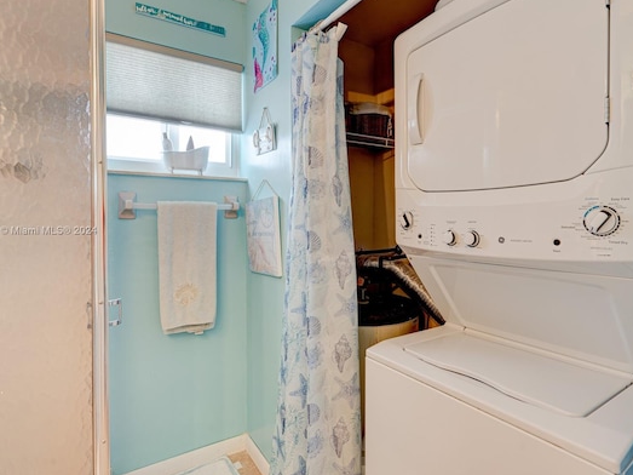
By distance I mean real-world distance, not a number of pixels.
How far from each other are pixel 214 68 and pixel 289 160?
2.98 ft

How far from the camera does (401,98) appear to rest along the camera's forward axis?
1.25 meters

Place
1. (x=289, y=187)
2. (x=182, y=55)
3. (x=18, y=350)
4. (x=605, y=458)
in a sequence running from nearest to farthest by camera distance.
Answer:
1. (x=605, y=458)
2. (x=18, y=350)
3. (x=289, y=187)
4. (x=182, y=55)

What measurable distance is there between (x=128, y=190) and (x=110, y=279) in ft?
1.55

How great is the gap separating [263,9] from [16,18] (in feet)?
3.80

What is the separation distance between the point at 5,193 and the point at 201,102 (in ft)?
3.87

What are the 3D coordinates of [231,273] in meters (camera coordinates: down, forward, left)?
(0.22, 2.20, 0.52)

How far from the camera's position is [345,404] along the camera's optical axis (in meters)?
1.46

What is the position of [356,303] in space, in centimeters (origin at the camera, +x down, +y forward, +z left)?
(28, 148, -17)

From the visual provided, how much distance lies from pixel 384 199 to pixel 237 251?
96 cm

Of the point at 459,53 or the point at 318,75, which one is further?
the point at 318,75

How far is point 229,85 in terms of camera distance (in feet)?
7.19

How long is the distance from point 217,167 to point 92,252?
1.10 metres

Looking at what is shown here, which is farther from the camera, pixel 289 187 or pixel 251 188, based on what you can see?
pixel 251 188

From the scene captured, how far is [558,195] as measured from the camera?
2.69 feet

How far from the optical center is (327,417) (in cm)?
146

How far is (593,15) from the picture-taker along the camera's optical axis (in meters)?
0.75

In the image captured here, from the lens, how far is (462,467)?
90cm

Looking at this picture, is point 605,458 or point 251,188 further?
point 251,188

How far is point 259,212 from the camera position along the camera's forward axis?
198 centimetres

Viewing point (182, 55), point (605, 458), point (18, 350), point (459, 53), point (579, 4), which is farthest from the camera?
point (182, 55)

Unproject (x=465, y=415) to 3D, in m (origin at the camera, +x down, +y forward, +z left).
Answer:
(0.45, 0.89, -0.38)

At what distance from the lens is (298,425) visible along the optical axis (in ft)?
4.91
